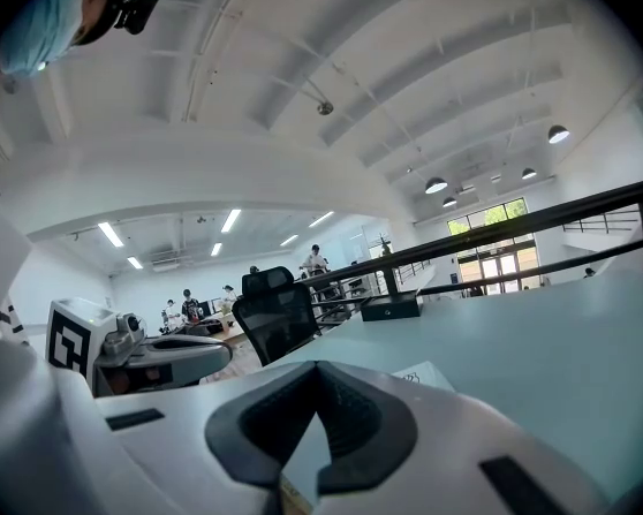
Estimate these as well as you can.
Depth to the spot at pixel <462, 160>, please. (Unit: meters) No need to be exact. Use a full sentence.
The camera sees the spot at pixel <462, 160> at a depth of 4.13 m.

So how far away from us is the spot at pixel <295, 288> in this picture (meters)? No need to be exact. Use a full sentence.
The range from the camera to the spot at pixel <295, 288> is 1.19 m.

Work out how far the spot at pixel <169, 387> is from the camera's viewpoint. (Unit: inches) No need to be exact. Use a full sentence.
From the lens, the spot at pixel <169, 387> is about 4 in away.

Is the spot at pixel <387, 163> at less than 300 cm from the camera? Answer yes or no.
No

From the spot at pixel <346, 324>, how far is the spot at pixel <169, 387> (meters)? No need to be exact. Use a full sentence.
distance from the spot at pixel <346, 324> to the spot at pixel <169, 387> is roughly 0.75 m

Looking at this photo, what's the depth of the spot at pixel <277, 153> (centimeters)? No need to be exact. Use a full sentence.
From where the picture was taken, the spot at pixel <277, 153> is about 286 cm away.

